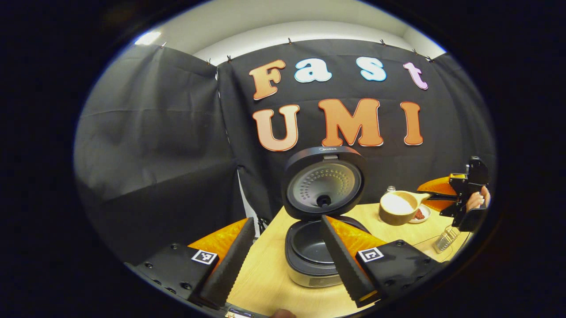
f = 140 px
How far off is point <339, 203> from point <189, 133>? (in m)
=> 0.845 metres
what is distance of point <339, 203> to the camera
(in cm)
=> 38.2 centimetres
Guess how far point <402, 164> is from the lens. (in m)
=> 0.604 metres
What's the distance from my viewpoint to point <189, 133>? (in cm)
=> 68.5 centimetres
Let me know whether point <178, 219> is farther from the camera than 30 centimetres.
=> Yes
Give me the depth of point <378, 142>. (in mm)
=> 635 millimetres
